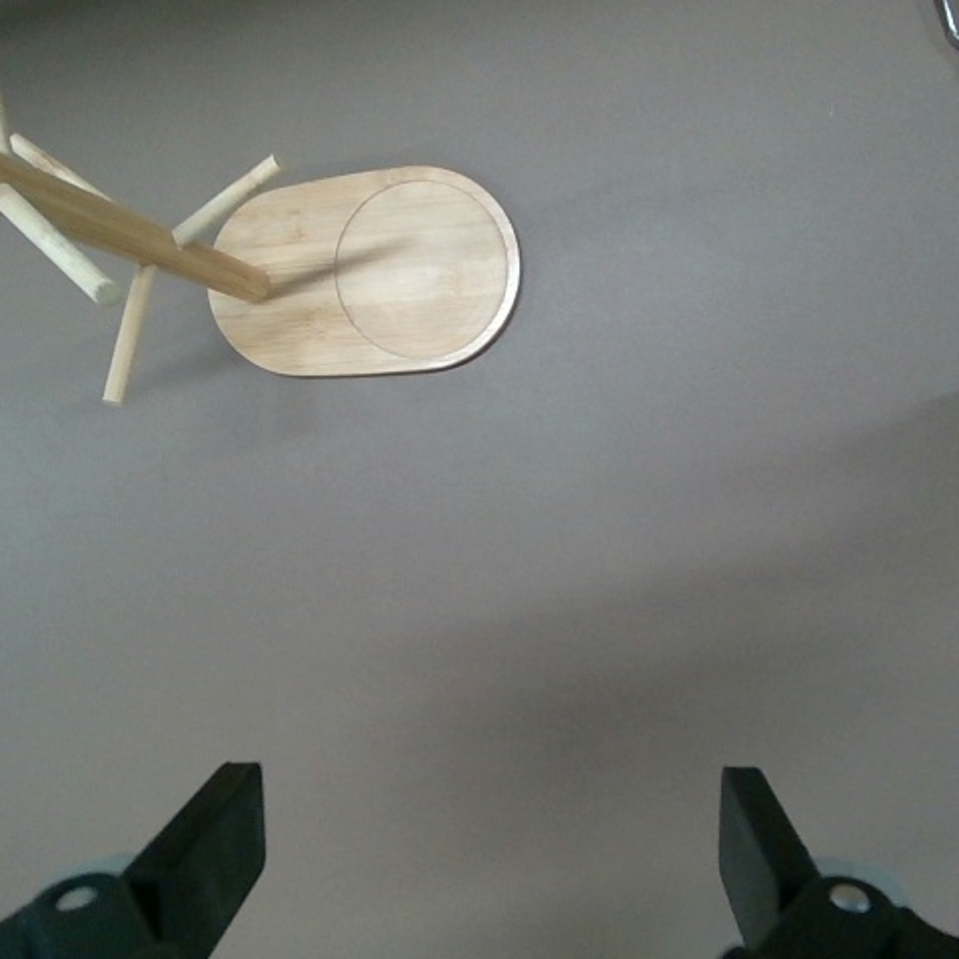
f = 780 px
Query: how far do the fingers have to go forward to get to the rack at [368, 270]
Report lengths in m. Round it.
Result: 0.38
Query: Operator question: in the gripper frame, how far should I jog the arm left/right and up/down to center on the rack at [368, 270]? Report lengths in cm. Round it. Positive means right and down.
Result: -11, -18
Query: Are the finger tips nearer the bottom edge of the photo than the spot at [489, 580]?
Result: yes
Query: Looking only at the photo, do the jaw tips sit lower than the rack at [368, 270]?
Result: yes
